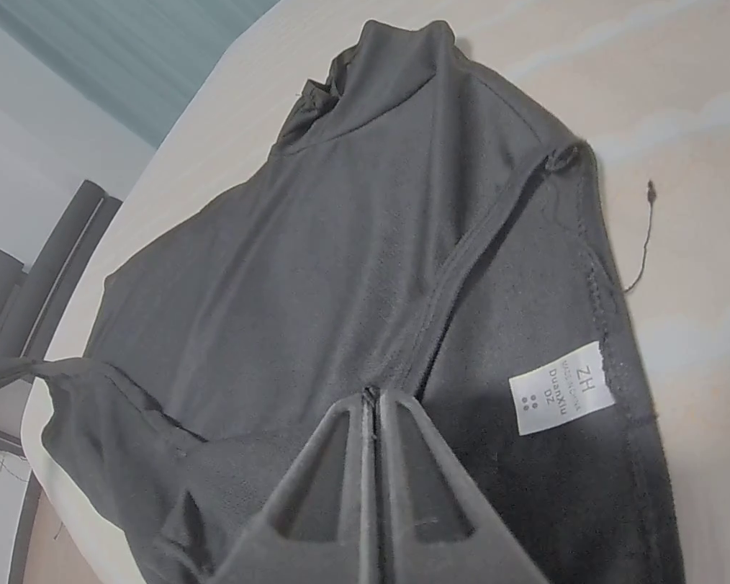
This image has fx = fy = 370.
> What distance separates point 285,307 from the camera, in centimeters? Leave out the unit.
21.0
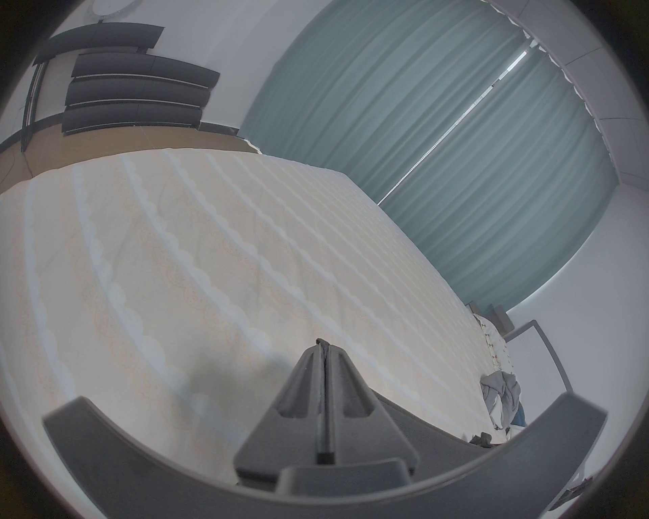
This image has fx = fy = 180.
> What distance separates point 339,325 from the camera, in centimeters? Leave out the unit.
22.9
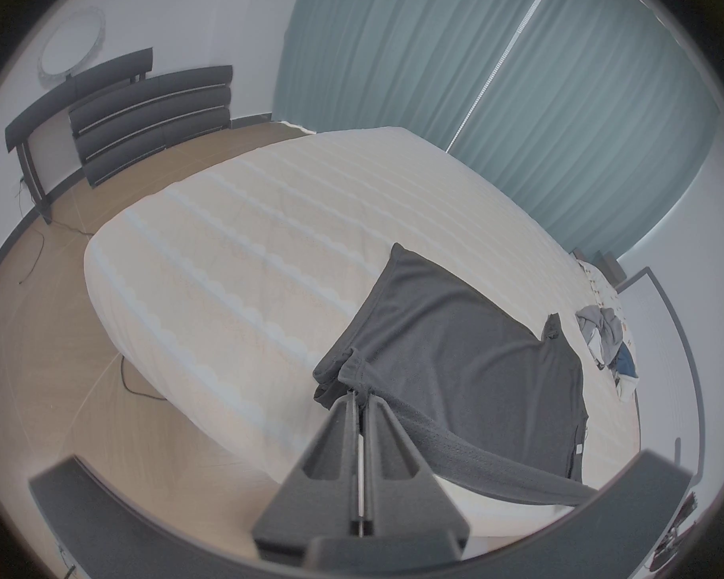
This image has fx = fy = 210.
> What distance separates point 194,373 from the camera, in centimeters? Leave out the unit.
15.6
